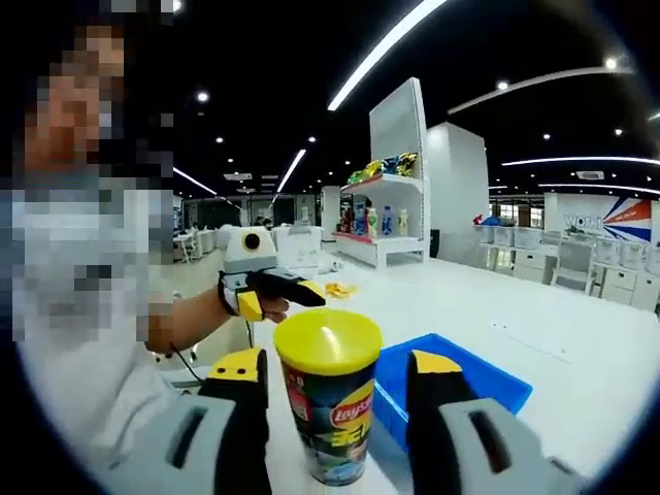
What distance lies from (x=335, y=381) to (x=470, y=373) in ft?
0.942

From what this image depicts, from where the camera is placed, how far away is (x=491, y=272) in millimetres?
986

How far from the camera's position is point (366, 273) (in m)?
1.093

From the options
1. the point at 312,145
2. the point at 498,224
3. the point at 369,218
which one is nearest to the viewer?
the point at 369,218

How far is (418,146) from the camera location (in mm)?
1239

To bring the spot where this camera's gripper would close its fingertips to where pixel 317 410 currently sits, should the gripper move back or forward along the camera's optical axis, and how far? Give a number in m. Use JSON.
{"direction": "back", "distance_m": 0.021}

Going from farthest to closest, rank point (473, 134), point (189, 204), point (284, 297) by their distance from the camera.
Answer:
point (189, 204), point (473, 134), point (284, 297)

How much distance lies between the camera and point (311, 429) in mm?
110

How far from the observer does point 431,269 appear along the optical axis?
114.7 centimetres

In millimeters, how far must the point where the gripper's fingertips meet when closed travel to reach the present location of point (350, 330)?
10

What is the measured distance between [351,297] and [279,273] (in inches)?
19.92

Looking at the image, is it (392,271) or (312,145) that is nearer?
(392,271)

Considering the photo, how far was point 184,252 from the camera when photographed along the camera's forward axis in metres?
4.595

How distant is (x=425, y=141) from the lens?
48.37 inches

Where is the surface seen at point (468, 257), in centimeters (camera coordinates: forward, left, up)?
(255.0, -169.2, -12.3)

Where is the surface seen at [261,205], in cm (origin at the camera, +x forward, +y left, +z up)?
(568.9, 223.3, 117.8)

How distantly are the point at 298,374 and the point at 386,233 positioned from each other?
4.923 feet

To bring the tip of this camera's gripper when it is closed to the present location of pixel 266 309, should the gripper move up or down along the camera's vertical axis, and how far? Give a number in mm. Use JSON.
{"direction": "down", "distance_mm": 37}

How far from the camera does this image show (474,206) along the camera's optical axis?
2.834 meters

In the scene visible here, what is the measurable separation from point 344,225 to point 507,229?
1959mm

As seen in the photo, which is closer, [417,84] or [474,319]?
[474,319]

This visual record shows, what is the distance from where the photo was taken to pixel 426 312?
1.979 feet

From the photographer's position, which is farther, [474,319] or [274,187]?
[274,187]

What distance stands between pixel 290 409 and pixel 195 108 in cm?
381.2

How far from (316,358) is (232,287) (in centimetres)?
17.0

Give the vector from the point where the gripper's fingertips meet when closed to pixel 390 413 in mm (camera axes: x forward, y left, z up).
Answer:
(79, -49, -149)

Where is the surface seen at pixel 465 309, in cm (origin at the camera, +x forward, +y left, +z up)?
(58.7, -39.1, -19.5)
